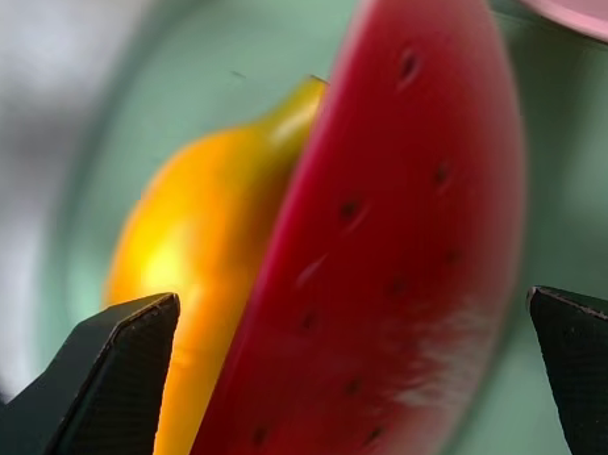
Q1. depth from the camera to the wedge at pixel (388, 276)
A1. 8.0 cm

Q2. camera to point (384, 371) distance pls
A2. 8.4 cm

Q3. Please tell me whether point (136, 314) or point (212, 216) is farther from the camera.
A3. point (212, 216)

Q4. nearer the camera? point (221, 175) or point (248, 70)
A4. point (221, 175)

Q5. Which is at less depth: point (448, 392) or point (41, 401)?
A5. point (41, 401)

